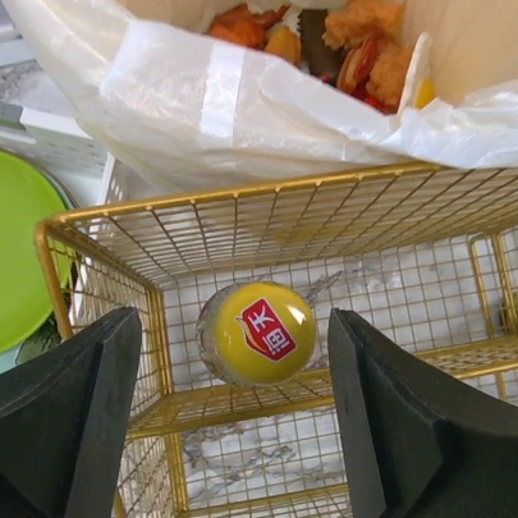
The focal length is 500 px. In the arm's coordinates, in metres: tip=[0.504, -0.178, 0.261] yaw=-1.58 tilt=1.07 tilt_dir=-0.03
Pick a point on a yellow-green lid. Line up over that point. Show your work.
Yellow-green lid: pixel (265, 331)
Spot straight below the gripper: (233, 323)
Offset right in the image ≈ 0.010 m
Offset up in the image ≈ -0.002 m
Image right, in the arm's axes = (cos(yaw), sin(yaw)) = (cos(-1.58), sin(-1.58)) = (-0.009, -1.000)
Image up, in the arm's axes = (-sin(yaw), cos(yaw)) = (1.000, -0.009)
Move = offset right × image right + offset up × image up = 0.010 × (-0.009, -1.000) + (-0.002) × (1.000, -0.009) = (-0.002, -0.010) m
New position = tip + move = (0.504, -0.178) + (-0.002, -0.010) = (0.502, -0.188) m
Length of the move = √((-0.002)² + (-0.010)²) = 0.010 m
Already lined up (within 0.02 m)? 0.010 < 0.02, so yes
